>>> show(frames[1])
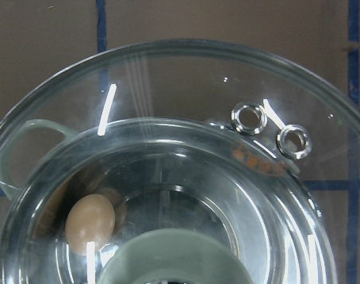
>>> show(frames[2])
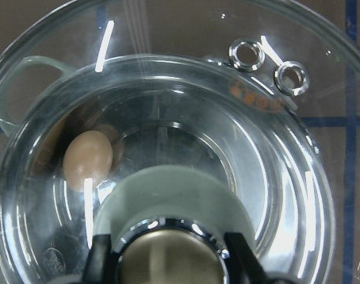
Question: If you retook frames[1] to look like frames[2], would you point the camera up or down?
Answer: Down.

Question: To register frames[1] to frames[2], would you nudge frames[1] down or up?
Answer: Up.

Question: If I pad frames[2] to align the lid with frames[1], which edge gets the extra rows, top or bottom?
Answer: Top.

